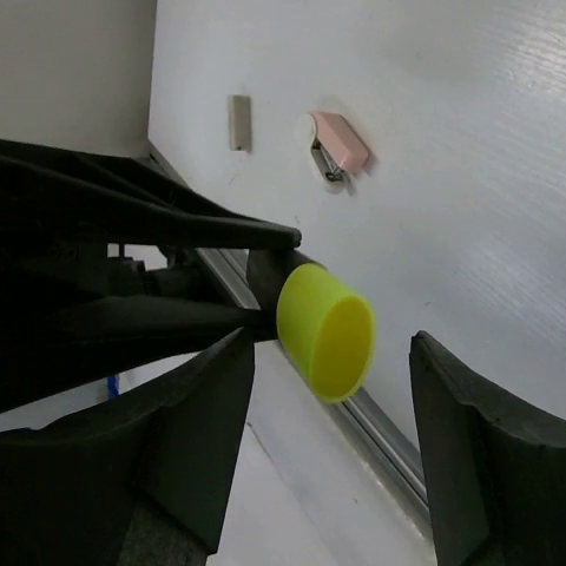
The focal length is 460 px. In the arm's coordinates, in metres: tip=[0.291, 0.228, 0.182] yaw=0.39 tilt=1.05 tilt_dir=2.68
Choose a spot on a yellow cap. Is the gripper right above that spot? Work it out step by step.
Yellow cap: at (323, 318)
Spot straight below the gripper: (562, 284)
Offset right in the picture ≈ 0.035 m (measured in the arm's xy plane; from this camera angle, the point appears left of the landing spot)
Offset up in the picture ≈ 0.018 m (measured in the arm's xy plane; from this camera angle, the point appears below the landing spot)
Picture right, in the arm's axes = (cos(yaw), sin(yaw)) = (cos(0.39), sin(0.39)) = (0.925, 0.380)
Picture up, in the arm's axes = (-sin(yaw), cos(yaw)) = (-0.380, 0.925)
Move = offset right × picture right + offset up × picture up = 0.035 × (0.925, 0.380) + 0.018 × (-0.380, 0.925) = (0.026, 0.030) m
Target = tip + move = (0.291, 0.228) + (0.026, 0.030) = (0.317, 0.258) m
Distance to move = √(0.026² + 0.030²) = 0.040 m
Lined up (within 0.02 m)? 0.040 ≥ 0.02, so no
